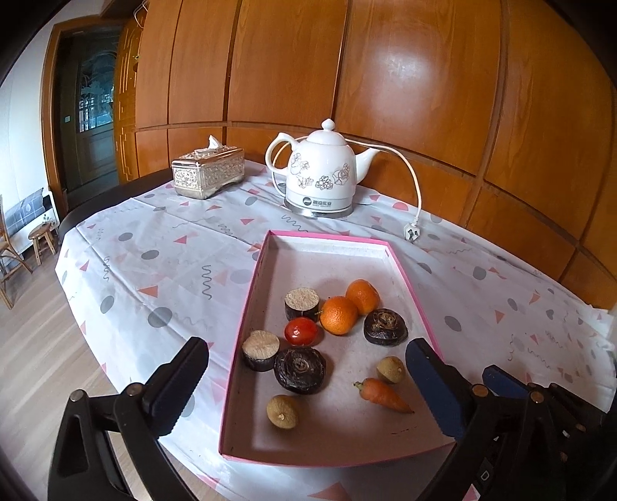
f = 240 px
the red tomato at pixel <301, 330> z-depth: 21.3 cm
the small carrot at pixel <382, 395> distance from viewpoint: 16.9 cm
the pink-rimmed tray at pixel <247, 320> depth value: 22.1 cm
depth separation the white floral kettle at pixel <322, 175> to the silver tissue box at pixel <208, 172>: 6.5 cm
